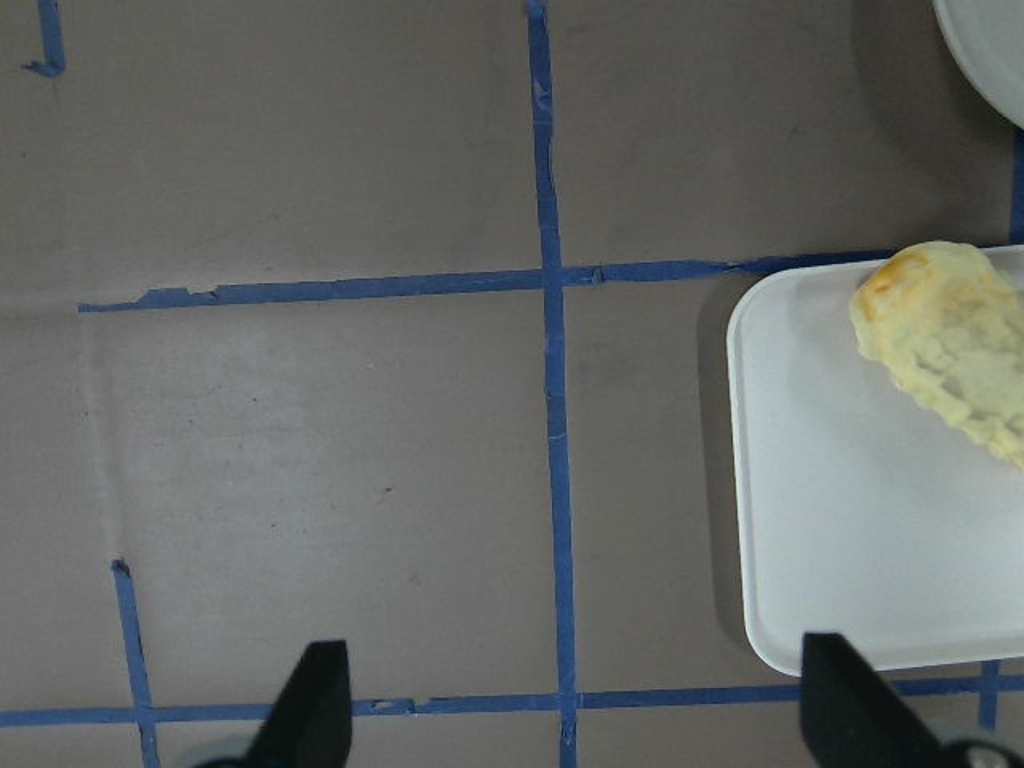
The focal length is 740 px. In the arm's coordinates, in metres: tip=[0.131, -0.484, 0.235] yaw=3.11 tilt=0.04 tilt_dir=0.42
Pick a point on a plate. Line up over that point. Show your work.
Plate: at (884, 524)
Going straight down, the gripper lands at: (553, 444)
Error right in the picture ≈ 0.178 m
Error up in the picture ≈ -0.046 m
Picture right, in the arm's axes = (cos(yaw), sin(yaw)) = (cos(3.11), sin(3.11)) = (-1.000, 0.032)
Picture up, in the arm's axes = (-sin(yaw), cos(yaw)) = (-0.032, -1.000)
Move = error right × picture right + error up × picture up = 0.178 × (-1.000, 0.032) + (-0.046) × (-0.032, -1.000) = (-0.177, 0.052) m
New position = tip + move = (0.131, -0.484) + (-0.177, 0.052) = (-0.046, -0.432) m
Distance to move = √((-0.177)² + 0.052²) = 0.184 m
Already lined up (within 0.02 m)? 0.184 ≥ 0.02, so no
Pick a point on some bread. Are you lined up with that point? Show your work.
Bread: at (936, 316)
Going straight down, the gripper lands at: (553, 444)
Error right in the picture ≈ 0.175 m
Error up in the picture ≈ 0.068 m
Picture right, in the arm's axes = (cos(yaw), sin(yaw)) = (cos(3.11), sin(3.11)) = (-1.000, 0.032)
Picture up, in the arm's axes = (-sin(yaw), cos(yaw)) = (-0.032, -1.000)
Move = error right × picture right + error up × picture up = 0.175 × (-1.000, 0.032) + 0.068 × (-0.032, -1.000) = (-0.177, -0.062) m
New position = tip + move = (0.131, -0.484) + (-0.177, -0.062) = (-0.046, -0.546) m
Distance to move = √((-0.177)² + (-0.062)²) = 0.188 m
Lined up (within 0.02 m)? 0.188 ≥ 0.02, so no
